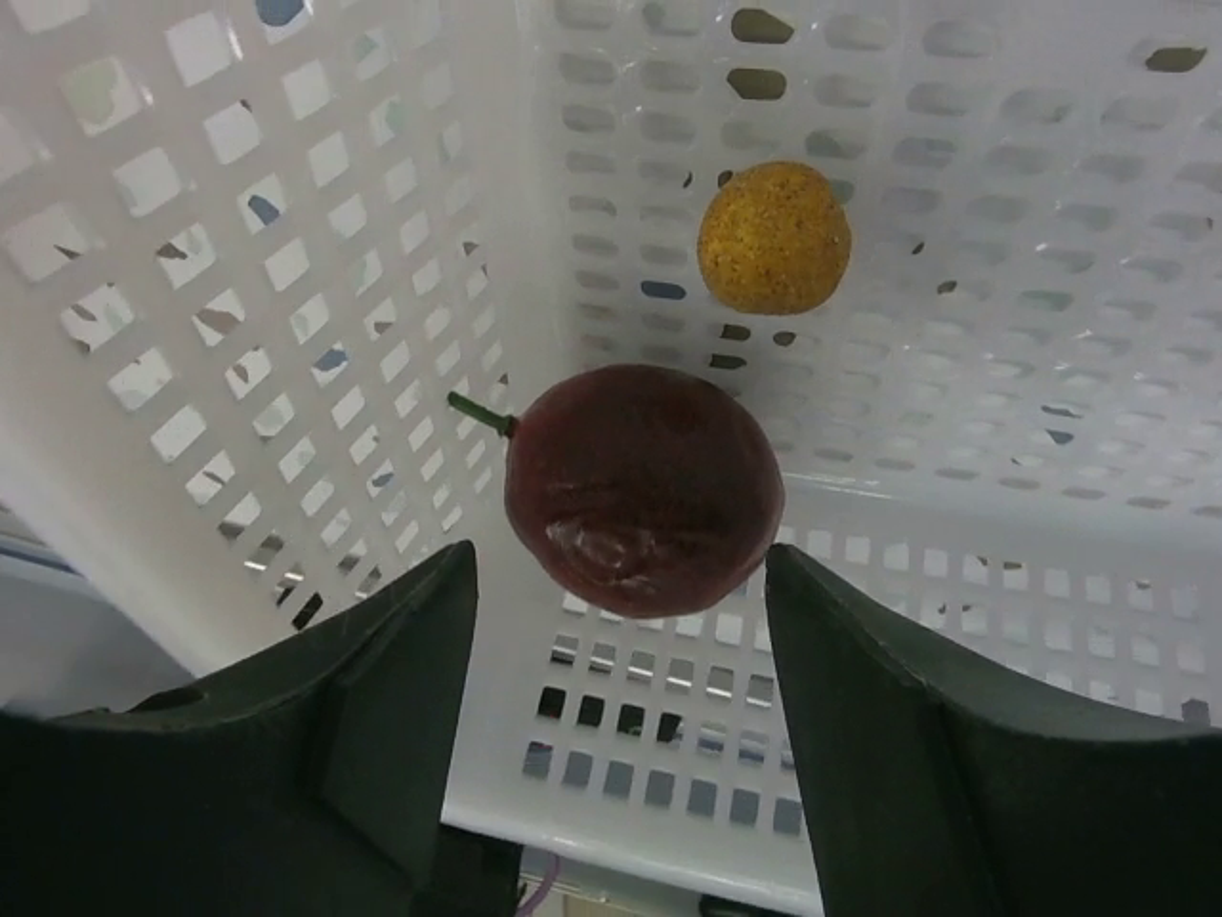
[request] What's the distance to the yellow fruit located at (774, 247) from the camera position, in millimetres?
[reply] approximately 133 mm
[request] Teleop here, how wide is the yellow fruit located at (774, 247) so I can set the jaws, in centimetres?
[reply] approximately 2.7 cm
